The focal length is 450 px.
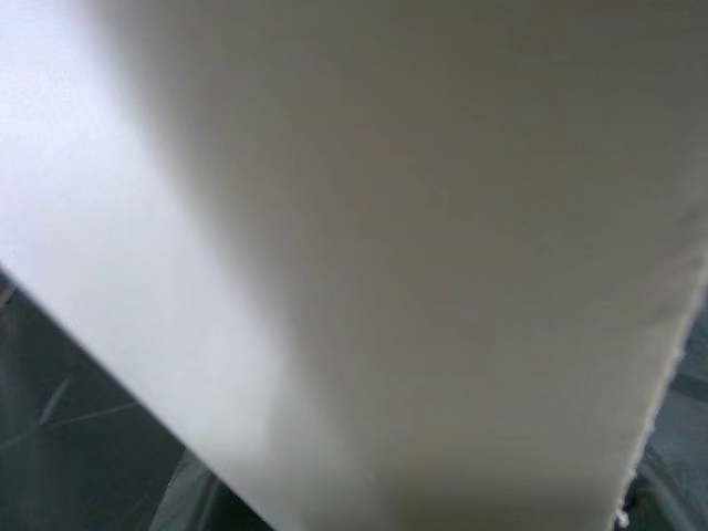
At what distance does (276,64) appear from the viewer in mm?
41

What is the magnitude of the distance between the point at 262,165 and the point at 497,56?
0.024 m

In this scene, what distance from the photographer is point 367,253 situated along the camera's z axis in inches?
1.96

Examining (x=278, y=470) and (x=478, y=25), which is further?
(x=278, y=470)

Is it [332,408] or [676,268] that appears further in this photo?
[332,408]

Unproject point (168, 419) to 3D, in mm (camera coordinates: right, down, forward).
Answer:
(-27, 22, 63)

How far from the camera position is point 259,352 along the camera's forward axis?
0.059 meters

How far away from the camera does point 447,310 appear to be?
0.178ft

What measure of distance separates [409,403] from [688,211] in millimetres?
39

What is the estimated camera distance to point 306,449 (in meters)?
0.068

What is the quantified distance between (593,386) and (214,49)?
0.060 metres

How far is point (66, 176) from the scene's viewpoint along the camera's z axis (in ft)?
0.126

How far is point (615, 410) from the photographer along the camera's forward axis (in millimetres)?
62

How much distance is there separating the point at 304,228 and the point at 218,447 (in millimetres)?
39

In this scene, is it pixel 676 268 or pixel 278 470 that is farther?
pixel 278 470

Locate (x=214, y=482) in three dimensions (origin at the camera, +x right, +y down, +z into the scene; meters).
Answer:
(-0.021, 0.032, 0.064)

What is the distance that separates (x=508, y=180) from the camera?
0.048 metres

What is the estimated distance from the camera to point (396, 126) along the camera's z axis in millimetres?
46

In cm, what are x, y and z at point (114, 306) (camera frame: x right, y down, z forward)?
(-2.7, 0.5, 4.9)

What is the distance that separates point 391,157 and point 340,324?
0.021 m
